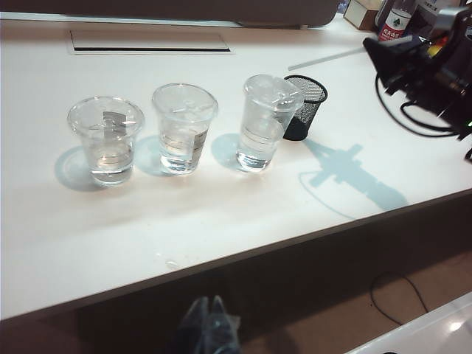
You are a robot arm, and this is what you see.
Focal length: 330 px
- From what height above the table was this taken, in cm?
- The camera is at 41.2 cm.
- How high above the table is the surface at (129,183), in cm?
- It's 0.0 cm up.
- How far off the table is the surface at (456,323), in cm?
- Its height is 4.7 cm.
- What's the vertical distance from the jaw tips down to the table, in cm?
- The tips are 31.8 cm up.
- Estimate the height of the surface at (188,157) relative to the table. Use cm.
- It's 4.0 cm up.
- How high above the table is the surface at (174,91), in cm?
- It's 12.5 cm up.
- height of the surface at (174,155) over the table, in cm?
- It's 4.0 cm up.
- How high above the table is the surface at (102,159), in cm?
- It's 5.6 cm up.
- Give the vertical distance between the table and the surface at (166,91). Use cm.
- It's 12.6 cm up.
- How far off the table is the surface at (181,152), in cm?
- It's 5.2 cm up.
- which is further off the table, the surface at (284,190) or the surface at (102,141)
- It's the surface at (102,141).
